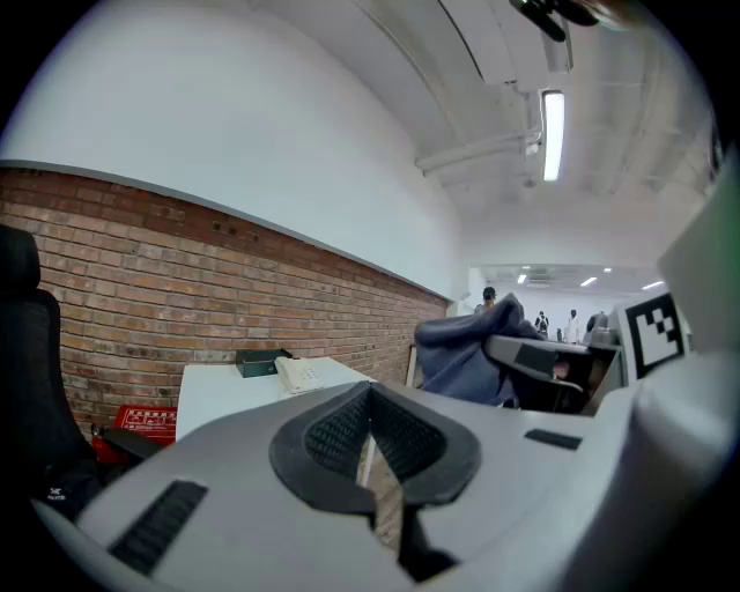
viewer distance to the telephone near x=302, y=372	0.691 m.
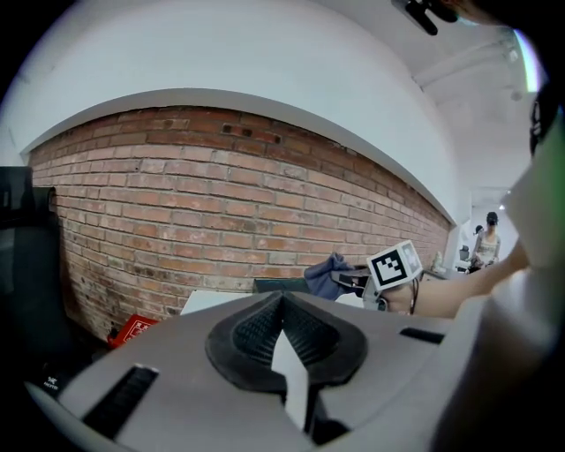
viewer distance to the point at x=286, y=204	0.513 m.
